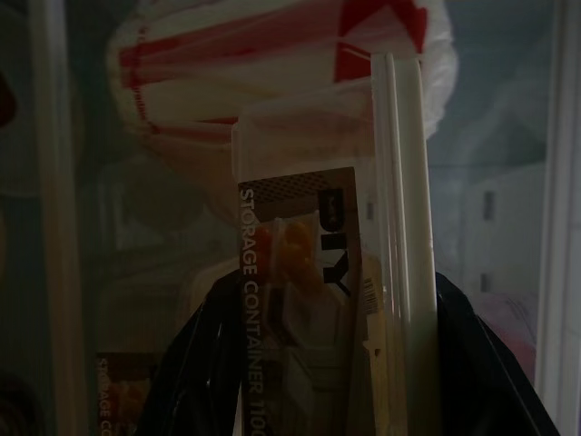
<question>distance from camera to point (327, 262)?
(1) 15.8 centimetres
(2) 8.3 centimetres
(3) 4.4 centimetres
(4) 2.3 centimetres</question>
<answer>(2) 8.3 centimetres</answer>
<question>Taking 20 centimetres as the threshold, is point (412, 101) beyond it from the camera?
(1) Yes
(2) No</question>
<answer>(2) No</answer>
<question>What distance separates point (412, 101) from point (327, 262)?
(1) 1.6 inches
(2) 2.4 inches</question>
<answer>(1) 1.6 inches</answer>
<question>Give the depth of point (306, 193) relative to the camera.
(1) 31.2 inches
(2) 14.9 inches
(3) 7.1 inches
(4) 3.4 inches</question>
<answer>(4) 3.4 inches</answer>
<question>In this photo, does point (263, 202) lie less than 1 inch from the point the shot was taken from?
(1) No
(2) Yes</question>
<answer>(1) No</answer>
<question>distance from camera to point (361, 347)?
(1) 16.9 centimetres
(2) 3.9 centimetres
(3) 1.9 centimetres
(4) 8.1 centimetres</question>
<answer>(4) 8.1 centimetres</answer>
